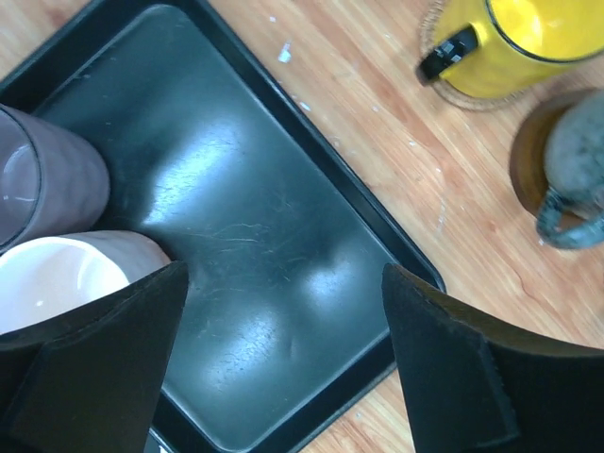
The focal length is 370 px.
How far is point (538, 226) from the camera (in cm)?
24.5
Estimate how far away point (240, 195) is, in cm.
28.5
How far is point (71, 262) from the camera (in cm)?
23.6
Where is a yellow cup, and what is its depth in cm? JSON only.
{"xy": [495, 46], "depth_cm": 20.0}
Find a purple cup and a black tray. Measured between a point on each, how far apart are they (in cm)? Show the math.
Purple cup: at (53, 175), depth: about 20.5 cm
Black tray: at (225, 175), depth: about 28.3 cm
Offset across the image: about 8.2 cm
Depth offset = 28.3 - 20.5 = 7.8 cm
Distance = sqrt(offset across the image^2 + depth offset^2) = sqrt(8.2^2 + 7.8^2) = 11.3 cm
